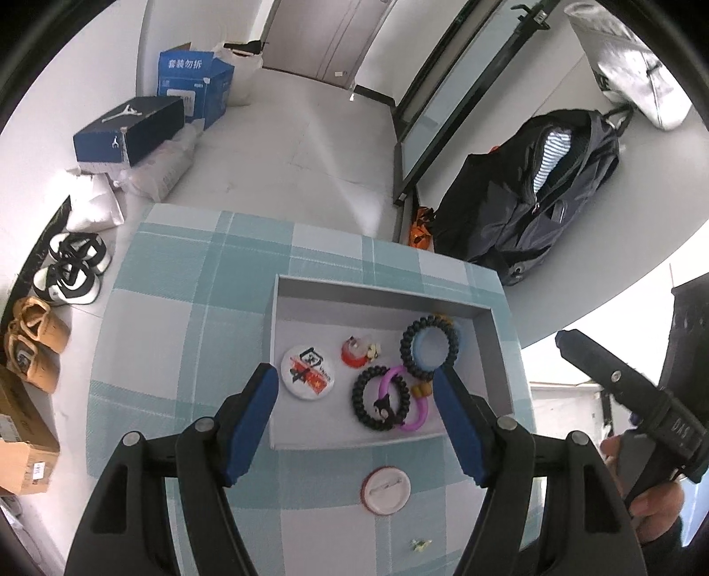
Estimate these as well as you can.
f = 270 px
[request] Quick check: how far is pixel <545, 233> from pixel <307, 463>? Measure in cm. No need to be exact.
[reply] roughly 49 cm
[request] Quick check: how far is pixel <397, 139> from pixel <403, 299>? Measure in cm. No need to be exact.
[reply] roughly 165 cm
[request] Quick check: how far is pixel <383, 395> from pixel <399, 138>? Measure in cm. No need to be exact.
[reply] roughly 170 cm
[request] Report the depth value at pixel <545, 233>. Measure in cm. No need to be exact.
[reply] roughly 39 cm
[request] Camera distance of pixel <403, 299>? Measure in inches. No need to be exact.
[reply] roughly 8 in
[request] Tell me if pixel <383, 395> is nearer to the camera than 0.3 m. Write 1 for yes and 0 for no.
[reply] 1
